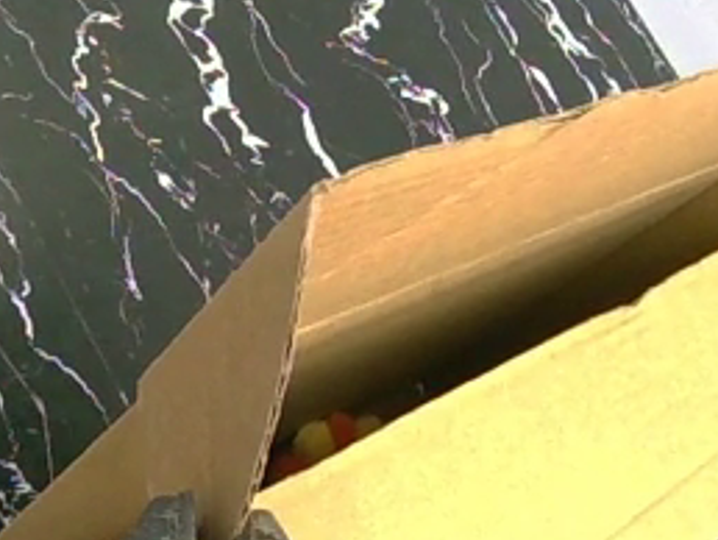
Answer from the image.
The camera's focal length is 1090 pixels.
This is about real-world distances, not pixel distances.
The spot at 443,485 is how far from the spot at 9,87? No need to be exact. Tell me briefly.
=> Around 29 centimetres.
Going by depth from the camera, is the spot at 416,299 the nearer one relative to the spot at 18,79?
=> Yes
Say which is more distant from the camera: the spot at 443,485 or the spot at 691,15. Tell me briefly.
=> Looks like the spot at 691,15.
Depth estimate for the spot at 9,87, please. No need to be exact. Tell me briefly.
=> Roughly 42 centimetres.
Depth check: which is nearer the camera, the spot at 527,357 or the spot at 290,485? Tell me briefly.
=> The spot at 290,485 is nearer the lens.
Find the distance between the spot at 416,299 and the spot at 691,15. No need to be exact. Tell me briefly.
=> Looks like 64 centimetres.
